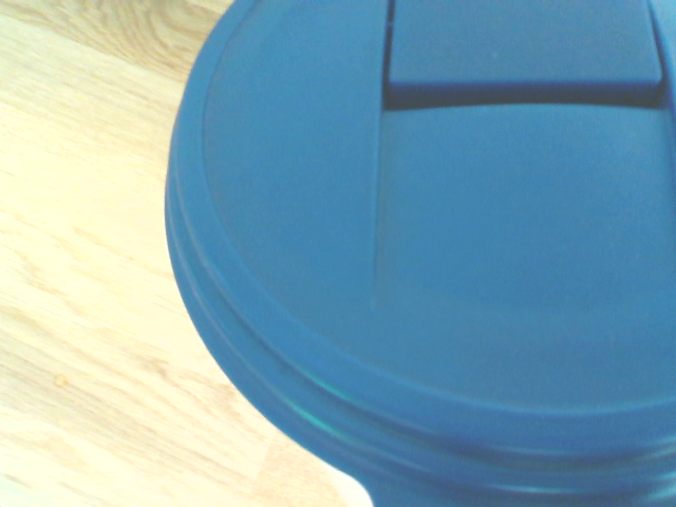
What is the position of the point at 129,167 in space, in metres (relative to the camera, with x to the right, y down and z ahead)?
(-0.122, -0.047, 0.374)

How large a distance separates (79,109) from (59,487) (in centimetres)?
21.2

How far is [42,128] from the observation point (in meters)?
0.38

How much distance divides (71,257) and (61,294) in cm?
2.1

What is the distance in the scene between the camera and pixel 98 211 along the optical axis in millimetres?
368

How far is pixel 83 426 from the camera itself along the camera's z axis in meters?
0.35

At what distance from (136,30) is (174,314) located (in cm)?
17.4

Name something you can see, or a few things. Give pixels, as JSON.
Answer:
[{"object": "blue lid", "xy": [444, 263]}]

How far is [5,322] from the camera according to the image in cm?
35.4

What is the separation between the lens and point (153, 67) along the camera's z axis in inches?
15.20

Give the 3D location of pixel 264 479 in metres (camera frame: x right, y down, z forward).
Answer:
(-0.041, 0.127, 0.353)

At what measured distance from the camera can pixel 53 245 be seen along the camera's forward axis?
0.36 metres

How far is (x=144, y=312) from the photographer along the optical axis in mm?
360

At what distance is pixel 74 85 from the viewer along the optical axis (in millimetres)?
381

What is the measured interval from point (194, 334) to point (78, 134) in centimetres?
13.5
